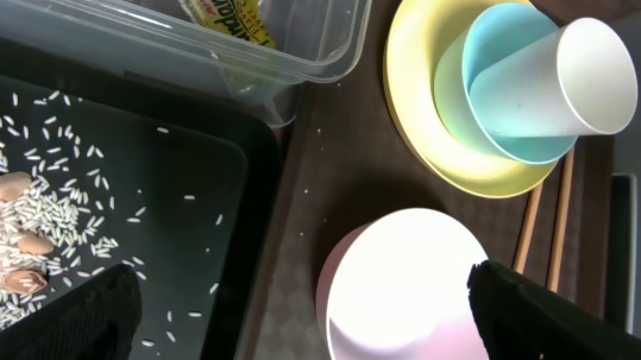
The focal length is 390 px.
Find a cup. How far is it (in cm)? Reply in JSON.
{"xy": [557, 90], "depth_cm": 22.7}
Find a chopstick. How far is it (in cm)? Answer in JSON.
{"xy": [563, 209], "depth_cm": 33.2}
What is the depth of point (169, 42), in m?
0.157
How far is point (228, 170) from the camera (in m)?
0.241
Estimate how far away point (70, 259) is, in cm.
20.5
